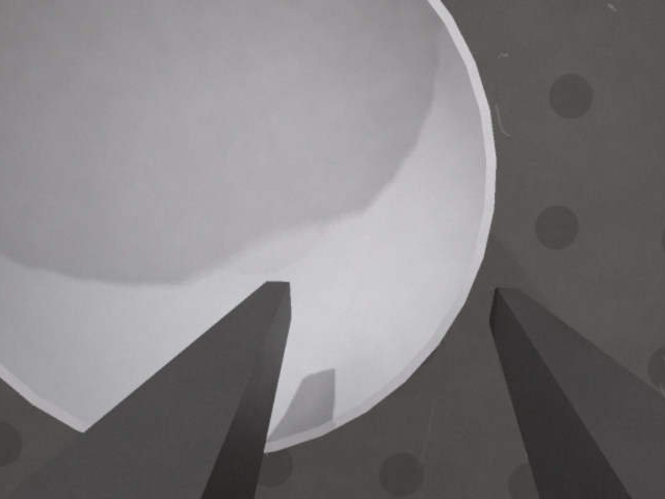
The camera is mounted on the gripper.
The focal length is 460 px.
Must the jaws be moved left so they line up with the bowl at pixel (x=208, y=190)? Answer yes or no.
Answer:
Yes.
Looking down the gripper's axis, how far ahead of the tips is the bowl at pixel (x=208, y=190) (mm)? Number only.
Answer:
52
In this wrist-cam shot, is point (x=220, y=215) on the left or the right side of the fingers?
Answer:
left
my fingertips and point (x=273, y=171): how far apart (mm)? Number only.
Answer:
77
